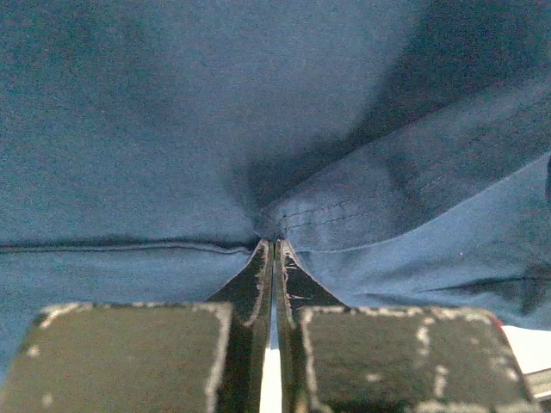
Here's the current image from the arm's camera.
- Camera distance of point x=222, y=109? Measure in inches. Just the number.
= 6.1
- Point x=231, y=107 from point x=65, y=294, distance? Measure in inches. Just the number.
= 5.1
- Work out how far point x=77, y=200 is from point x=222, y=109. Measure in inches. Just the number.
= 3.2
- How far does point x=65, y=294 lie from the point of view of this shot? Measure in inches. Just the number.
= 6.8
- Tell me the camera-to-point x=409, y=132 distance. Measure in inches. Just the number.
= 6.6
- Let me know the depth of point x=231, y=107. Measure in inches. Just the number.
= 6.2
